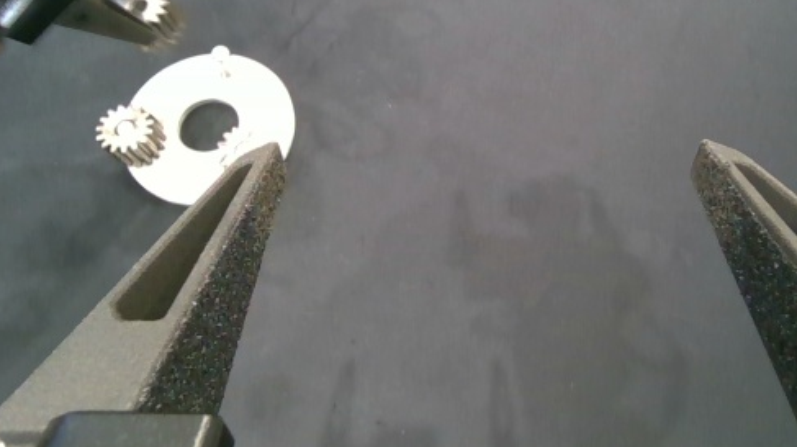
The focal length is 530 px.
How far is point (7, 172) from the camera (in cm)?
41.9
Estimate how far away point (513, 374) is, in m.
0.382
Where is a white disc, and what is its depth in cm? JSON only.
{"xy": [226, 77], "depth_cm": 44.8}
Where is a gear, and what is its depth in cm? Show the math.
Position in the image: (131, 138)
Endpoints: (105, 116), (157, 153)
Span in pixels = √((157 - 105)² + (153 - 116)²) = 64 px
Actual span ≈ 4.9 cm
Distance from the camera = focal length · actual span / span in pixels = 530 · 4.9 / 64 = 40.6 cm
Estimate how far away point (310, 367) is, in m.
0.377
